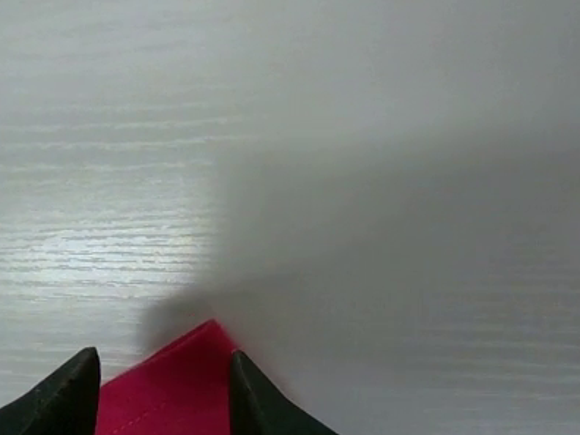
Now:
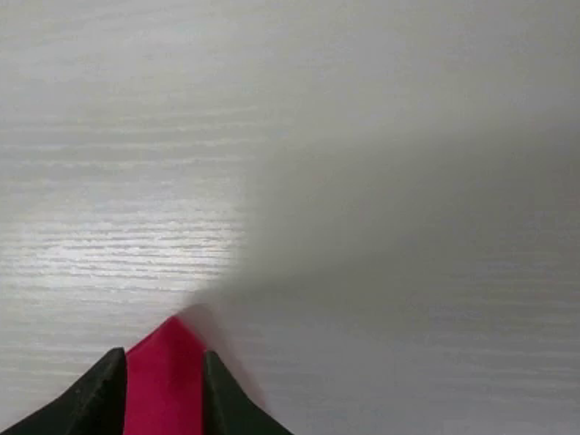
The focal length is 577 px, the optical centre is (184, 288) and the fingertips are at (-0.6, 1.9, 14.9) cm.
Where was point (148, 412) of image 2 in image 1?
[156, 415]
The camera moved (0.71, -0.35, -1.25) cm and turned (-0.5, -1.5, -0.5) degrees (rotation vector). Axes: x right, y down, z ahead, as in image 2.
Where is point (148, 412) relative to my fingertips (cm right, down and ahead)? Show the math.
In image 1: (156, 415)
Lens distortion: small
Without the rotation = (156, 415) rotated by (0.5, 1.5, 0.5) degrees = (170, 409)
Shift in x = 170 - 148 = 22 px
Pixels from centre = 170 - 184 = -14 px
Depth = (focal length * move right - pixels from centre * move ahead) / shift = (577 * 0.71 - (-14) * (-1.25)) / 22 = (409.67 - 17.5) / 22 = 392.17 / 22 = 17.8 cm
Right of the camera = (x - centre x) * depth / focal length = (148 - 184) * 17.8 / 577 = -1.1 cm
Down from the camera = (y - centre y) * depth / focal length = (412 - 288) * 17.8 / 577 = 3.8 cm
Offset = (right, down, depth) - fingertips = (-1.1, 3.8, 17.8) - (-0.6, 1.9, 14.9) = (-0.5, 1.9, 2.9) cm
Between the fingers? no
